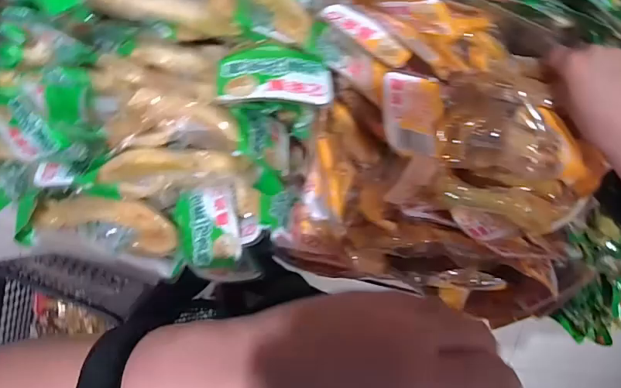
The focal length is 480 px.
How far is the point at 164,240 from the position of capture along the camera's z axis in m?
0.354

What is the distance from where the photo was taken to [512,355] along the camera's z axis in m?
1.474

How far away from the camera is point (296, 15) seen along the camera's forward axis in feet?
1.032

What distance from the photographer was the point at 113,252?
1.101 ft

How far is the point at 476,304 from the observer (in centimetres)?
42.0

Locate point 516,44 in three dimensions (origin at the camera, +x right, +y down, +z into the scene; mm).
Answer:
(200, -136, 410)

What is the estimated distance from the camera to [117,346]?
0.619 ft

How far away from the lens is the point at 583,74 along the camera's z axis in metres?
0.311

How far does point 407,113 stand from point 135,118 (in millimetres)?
202

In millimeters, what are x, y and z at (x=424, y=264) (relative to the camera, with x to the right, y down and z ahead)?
(107, 68, 438)

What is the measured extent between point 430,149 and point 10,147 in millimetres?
322

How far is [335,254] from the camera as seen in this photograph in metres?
0.379

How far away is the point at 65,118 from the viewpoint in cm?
29.3

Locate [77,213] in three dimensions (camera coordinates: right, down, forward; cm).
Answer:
(-17.2, 1.8, 32.6)
